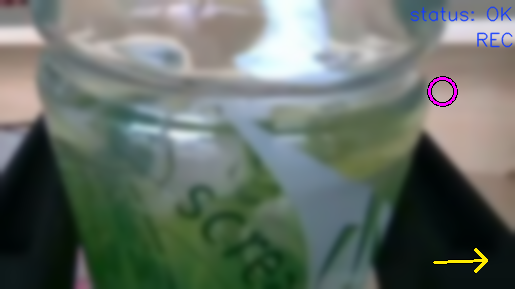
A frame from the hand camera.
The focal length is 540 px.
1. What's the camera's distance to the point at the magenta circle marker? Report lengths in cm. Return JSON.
{"result_cm": 54.3}
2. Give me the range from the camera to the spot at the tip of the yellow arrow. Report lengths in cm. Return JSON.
{"result_cm": 8.4}
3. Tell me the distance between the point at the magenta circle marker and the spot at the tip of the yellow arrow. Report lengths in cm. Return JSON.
{"result_cm": 48.6}
